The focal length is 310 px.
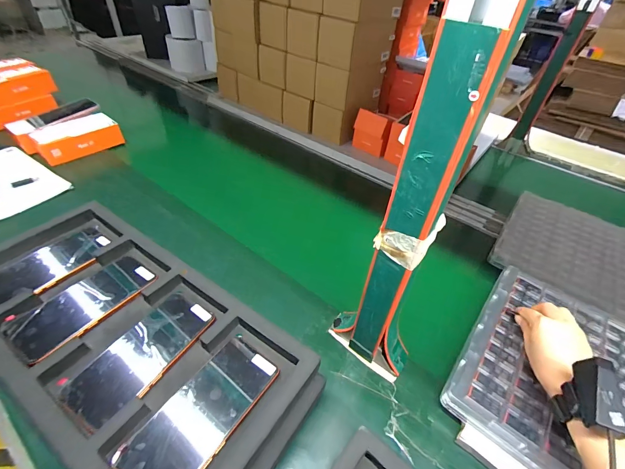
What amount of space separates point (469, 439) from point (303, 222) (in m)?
0.950

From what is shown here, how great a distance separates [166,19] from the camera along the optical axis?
1274mm

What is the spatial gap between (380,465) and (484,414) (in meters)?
0.144

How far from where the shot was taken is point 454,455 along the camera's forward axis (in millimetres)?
377

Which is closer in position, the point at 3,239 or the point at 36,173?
the point at 3,239

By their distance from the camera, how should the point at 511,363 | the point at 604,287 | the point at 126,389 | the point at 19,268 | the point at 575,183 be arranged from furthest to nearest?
the point at 575,183, the point at 604,287, the point at 19,268, the point at 511,363, the point at 126,389

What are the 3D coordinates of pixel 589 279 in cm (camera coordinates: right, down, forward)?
(51.8, 8.4, 56.1)

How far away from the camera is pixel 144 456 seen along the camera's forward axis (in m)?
0.307

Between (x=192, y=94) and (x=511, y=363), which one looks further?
(x=192, y=94)

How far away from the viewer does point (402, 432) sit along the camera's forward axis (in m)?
0.397

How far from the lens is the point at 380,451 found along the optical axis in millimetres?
353

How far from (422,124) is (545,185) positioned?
1100mm

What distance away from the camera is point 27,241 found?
1.700 ft

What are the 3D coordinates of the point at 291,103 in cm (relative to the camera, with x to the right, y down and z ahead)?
(-6.3, -39.8, 95.5)

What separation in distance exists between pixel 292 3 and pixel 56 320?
85.4 cm

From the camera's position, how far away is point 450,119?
0.220 m

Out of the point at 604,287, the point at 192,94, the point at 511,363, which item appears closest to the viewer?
the point at 511,363

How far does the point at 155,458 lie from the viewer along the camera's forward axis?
0.998 feet

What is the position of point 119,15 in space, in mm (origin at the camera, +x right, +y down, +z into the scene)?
(-1242, -1413, 2073)

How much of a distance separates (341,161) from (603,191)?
88.4 cm

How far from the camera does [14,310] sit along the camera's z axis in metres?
0.414

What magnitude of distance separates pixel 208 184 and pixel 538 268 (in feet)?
3.447

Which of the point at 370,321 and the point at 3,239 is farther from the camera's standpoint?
the point at 3,239
